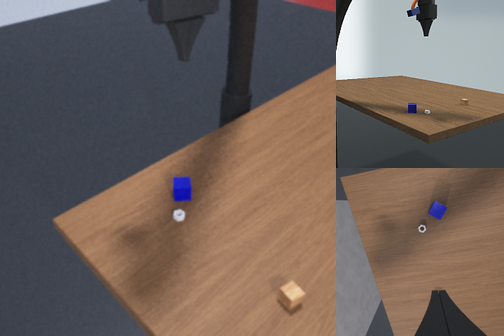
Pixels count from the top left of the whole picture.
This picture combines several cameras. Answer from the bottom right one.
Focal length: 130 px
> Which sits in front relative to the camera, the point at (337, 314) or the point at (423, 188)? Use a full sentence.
The point at (337, 314) and the point at (423, 188) differ in depth, and the closer of them is the point at (423, 188).
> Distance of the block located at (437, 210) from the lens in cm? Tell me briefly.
The block located at (437, 210) sits 33.0 cm from the camera.
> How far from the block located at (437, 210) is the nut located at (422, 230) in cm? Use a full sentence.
The straight-line distance between the nut located at (422, 230) and the block located at (437, 210) is 7.4 cm.
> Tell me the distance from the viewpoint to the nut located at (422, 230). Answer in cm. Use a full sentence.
In camera coordinates, the nut located at (422, 230) has a depth of 37.7 cm.
